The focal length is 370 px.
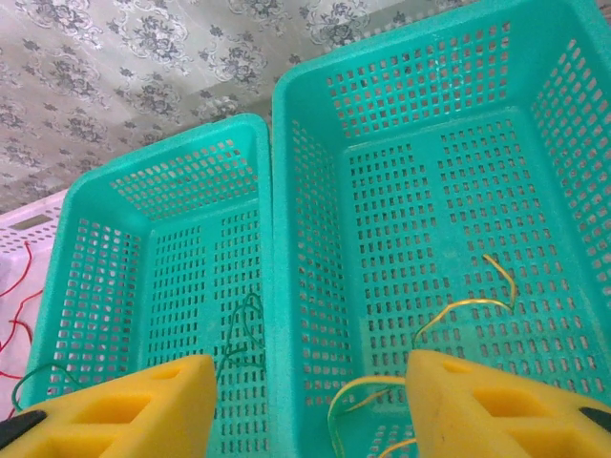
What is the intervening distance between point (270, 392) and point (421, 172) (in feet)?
0.847

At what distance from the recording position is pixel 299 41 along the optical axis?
390 mm

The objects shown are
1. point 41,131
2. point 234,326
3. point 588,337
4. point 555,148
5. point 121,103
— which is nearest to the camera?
point 588,337

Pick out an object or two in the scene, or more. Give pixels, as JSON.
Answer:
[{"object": "yellow cable", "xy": [477, 301]}]

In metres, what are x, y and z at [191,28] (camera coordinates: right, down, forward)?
(-0.115, -0.200, 0.367)

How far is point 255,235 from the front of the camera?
433 millimetres

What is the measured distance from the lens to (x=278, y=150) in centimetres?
32.4

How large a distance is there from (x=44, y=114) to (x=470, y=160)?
49.6 centimetres

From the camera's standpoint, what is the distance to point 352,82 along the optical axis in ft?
1.179

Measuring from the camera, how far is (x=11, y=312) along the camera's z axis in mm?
541

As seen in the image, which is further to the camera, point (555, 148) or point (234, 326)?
point (234, 326)

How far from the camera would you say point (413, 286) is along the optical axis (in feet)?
1.132

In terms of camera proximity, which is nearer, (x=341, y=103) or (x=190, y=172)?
(x=341, y=103)

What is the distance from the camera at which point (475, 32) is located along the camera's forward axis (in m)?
0.319

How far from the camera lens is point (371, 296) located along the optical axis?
353mm

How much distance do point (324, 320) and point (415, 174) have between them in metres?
0.183

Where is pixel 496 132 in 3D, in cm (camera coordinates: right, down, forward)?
(19.1, -9.8, 37.1)

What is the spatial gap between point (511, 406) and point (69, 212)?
46.5cm
